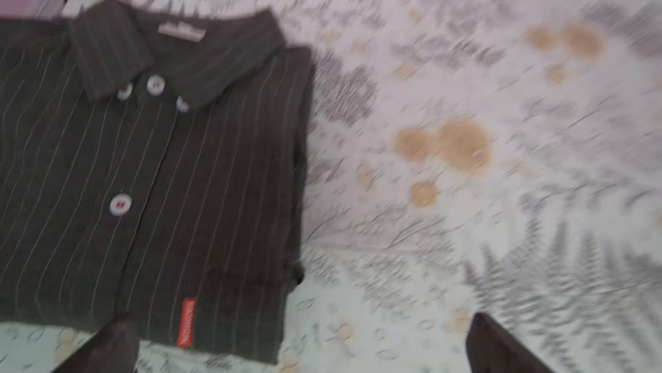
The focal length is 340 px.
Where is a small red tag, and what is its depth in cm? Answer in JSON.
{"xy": [186, 330], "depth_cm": 18.1}
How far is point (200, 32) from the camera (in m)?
0.28
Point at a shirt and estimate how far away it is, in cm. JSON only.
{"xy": [102, 185], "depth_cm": 21.1}
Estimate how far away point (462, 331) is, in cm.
21.5
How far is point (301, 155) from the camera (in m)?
0.24
